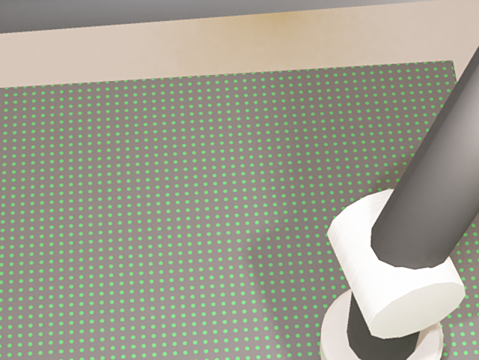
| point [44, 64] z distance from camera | 8.0 ft |
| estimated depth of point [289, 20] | 8.2 ft |
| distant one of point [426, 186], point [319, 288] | point [319, 288] |
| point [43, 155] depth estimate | 4.6 ft |
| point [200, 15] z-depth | 2.9 ft |
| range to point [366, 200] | 3.7 ft |
